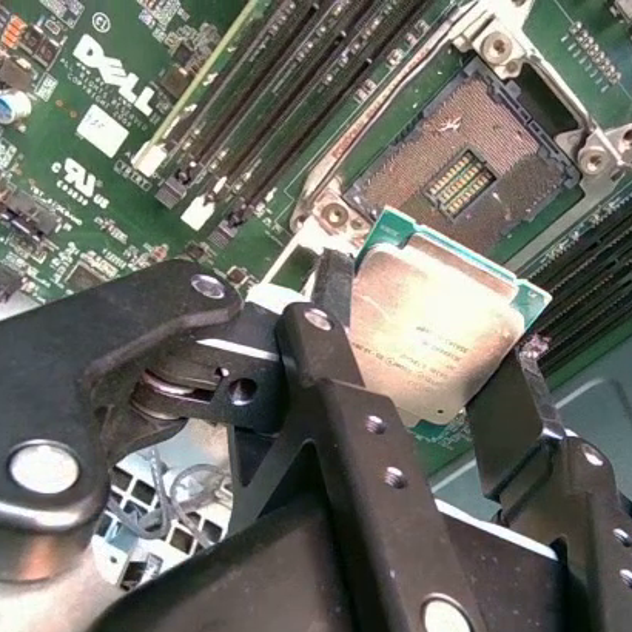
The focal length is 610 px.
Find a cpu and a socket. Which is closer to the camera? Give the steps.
Cpu: pixel (450, 301), depth: about 13.9 cm
Socket: pixel (477, 162), depth: about 19.5 cm
Comparison: 13.9 < 19.5
Answer: cpu
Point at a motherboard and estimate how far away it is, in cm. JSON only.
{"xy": [37, 107], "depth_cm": 19.0}
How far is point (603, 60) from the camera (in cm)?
17.8
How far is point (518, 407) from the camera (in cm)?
13.5
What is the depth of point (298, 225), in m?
0.21
